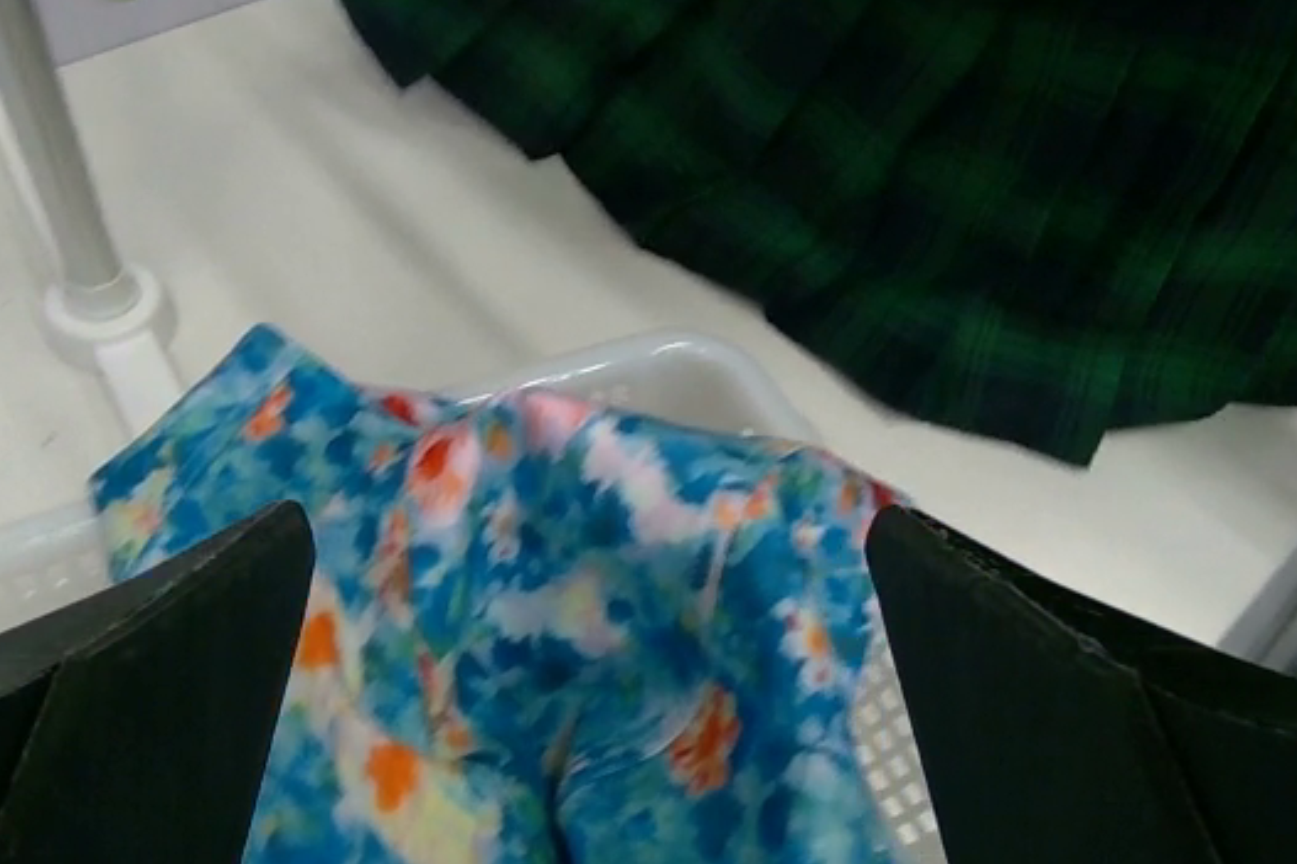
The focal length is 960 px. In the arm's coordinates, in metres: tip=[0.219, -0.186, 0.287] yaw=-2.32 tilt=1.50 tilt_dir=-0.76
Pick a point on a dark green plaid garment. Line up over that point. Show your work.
Dark green plaid garment: at (1061, 190)
Spot straight below the gripper: (549, 762)
Error right in the picture ≈ 0.233 m
Error up in the picture ≈ 0.281 m
Picture right, in the arm's axes = (cos(yaw), sin(yaw)) = (cos(-2.32), sin(-2.32)) = (-0.681, -0.732)
Picture up, in the arm's axes = (-sin(yaw), cos(yaw)) = (0.732, -0.681)
Move = error right × picture right + error up × picture up = 0.233 × (-0.681, -0.732) + 0.281 × (0.732, -0.681) = (0.047, -0.362) m
New position = tip + move = (0.219, -0.186) + (0.047, -0.362) = (0.266, -0.548) m
Distance to move = √(0.047² + (-0.362)²) = 0.365 m
Lined up before moving (within 0.02 m)? 0.365 ≥ 0.02, so no
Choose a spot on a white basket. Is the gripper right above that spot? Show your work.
White basket: at (1, 579)
Spot straight below the gripper: (549, 762)
Error right in the picture ≈ -0.186 m
Error up in the picture ≈ 0.072 m
Picture right, in the arm's axes = (cos(yaw), sin(yaw)) = (cos(-2.32), sin(-2.32)) = (-0.681, -0.732)
Picture up, in the arm's axes = (-sin(yaw), cos(yaw)) = (0.732, -0.681)
Move = error right × picture right + error up × picture up = -0.186 × (-0.681, -0.732) + 0.072 × (0.732, -0.681) = (0.179, 0.087) m
New position = tip + move = (0.219, -0.186) + (0.179, 0.087) = (0.398, -0.099) m
Distance to move = √(0.179² + 0.087²) = 0.199 m
Lined up (within 0.02 m)? 0.199 ≥ 0.02, so no
